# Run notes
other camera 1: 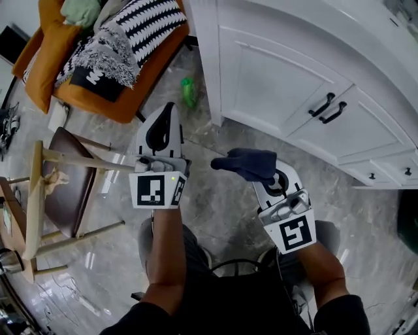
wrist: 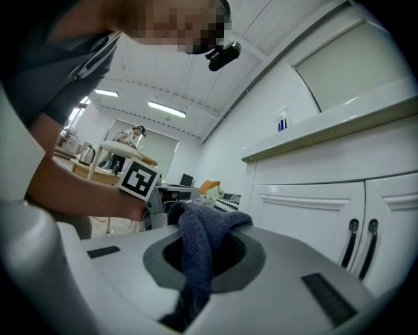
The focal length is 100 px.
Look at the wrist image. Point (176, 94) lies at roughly 90.7 inches from the camera.
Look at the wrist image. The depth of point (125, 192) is 6.0 inches.
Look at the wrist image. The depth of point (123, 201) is 6.1 inches.
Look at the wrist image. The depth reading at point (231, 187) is 53.2 inches.
